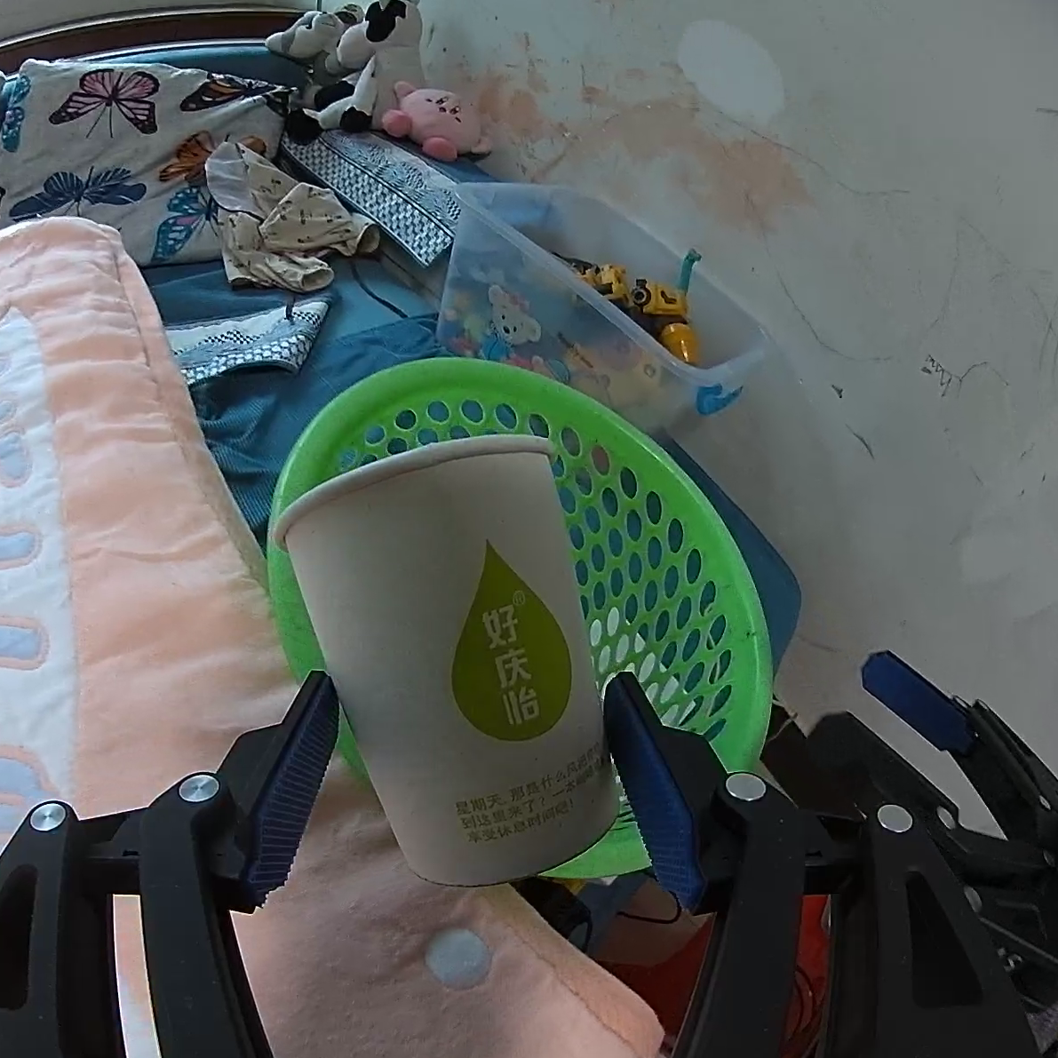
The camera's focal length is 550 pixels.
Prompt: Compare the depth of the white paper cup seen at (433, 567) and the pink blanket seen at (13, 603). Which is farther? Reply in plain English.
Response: The more distant is the pink blanket.

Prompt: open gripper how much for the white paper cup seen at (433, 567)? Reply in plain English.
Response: My estimate is 4.9 centimetres.

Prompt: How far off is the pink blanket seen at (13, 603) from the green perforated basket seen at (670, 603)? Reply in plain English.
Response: Close to 36.1 centimetres.

